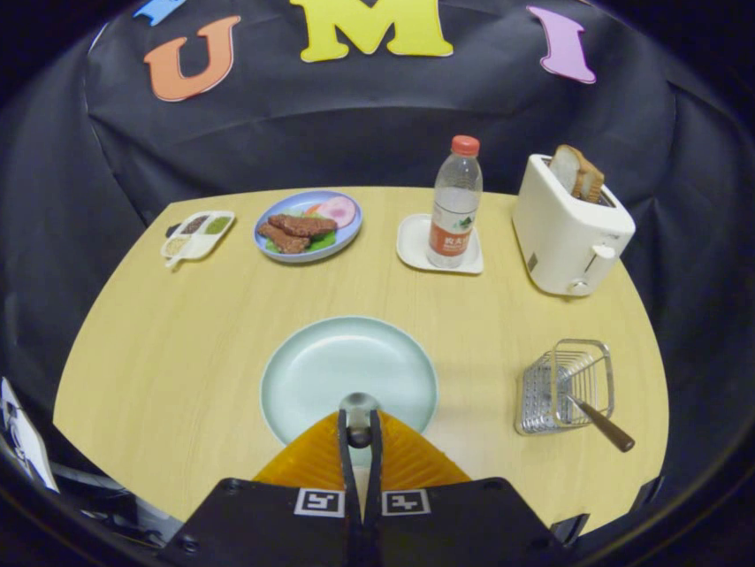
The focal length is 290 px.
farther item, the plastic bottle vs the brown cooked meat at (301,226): the brown cooked meat
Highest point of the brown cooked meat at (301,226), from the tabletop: 36 millimetres
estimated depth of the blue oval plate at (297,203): 556 millimetres
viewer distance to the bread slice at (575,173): 286 millimetres
